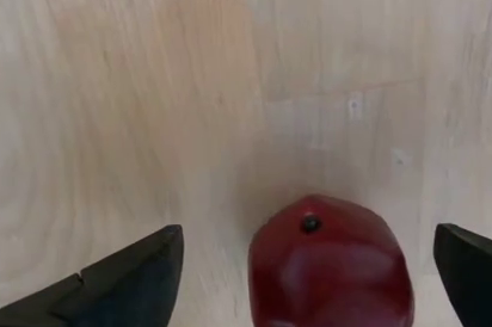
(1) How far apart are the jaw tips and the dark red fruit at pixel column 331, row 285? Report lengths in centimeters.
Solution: The fingertips are 1.6cm from the dark red fruit at pixel column 331, row 285.
